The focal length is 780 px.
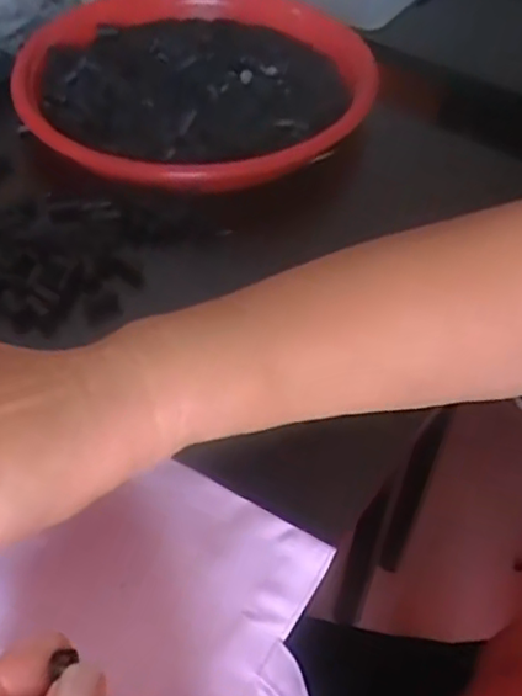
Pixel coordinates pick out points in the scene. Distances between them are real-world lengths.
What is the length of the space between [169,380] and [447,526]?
0.924 m

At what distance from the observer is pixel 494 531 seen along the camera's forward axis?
1.116 metres

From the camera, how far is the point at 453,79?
597 mm

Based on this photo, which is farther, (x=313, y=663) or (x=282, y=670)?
(x=313, y=663)

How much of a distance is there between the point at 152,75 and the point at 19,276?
0.175 meters

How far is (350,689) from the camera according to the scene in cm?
50.6

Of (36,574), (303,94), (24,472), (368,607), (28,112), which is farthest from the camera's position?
(368,607)

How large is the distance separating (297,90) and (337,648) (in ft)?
1.249

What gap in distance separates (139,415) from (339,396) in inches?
3.37

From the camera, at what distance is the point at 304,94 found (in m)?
0.543

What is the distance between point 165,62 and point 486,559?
875 millimetres

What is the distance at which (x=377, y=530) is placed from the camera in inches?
43.79

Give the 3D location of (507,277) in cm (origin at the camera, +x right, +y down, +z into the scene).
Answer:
(9.8, -2.7, 31.4)

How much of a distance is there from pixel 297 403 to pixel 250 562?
2.65 inches

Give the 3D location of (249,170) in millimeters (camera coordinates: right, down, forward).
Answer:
(-7, -104, 471)

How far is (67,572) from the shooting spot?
0.313 meters

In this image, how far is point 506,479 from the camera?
1.078 m

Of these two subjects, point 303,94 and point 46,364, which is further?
point 303,94

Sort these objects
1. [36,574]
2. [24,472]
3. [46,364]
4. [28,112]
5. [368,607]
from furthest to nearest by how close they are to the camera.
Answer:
[368,607] → [28,112] → [36,574] → [46,364] → [24,472]

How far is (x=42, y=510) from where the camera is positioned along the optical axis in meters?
0.263

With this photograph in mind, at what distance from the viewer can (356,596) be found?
1.134 metres

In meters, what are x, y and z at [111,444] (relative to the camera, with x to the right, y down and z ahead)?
(-0.053, 0.034, 0.272)

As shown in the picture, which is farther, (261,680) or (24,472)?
(261,680)
